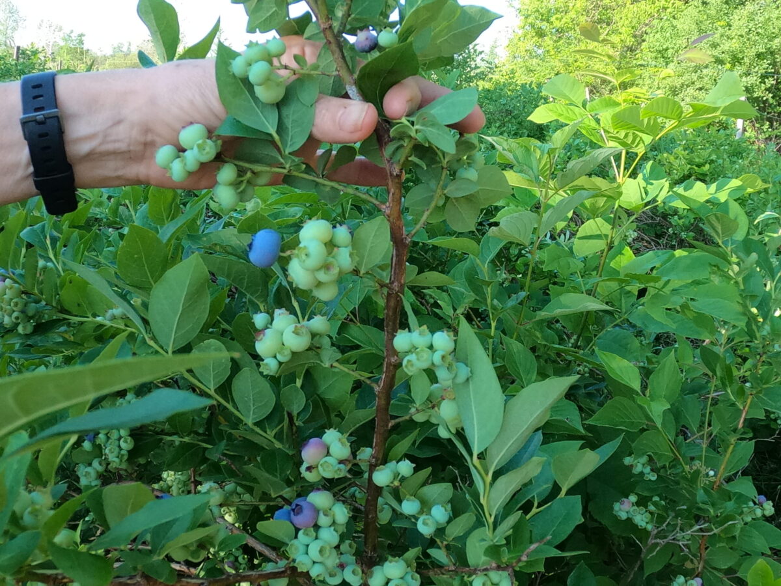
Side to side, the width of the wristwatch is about 1.8 cm.
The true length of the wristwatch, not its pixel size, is 7.3 cm.
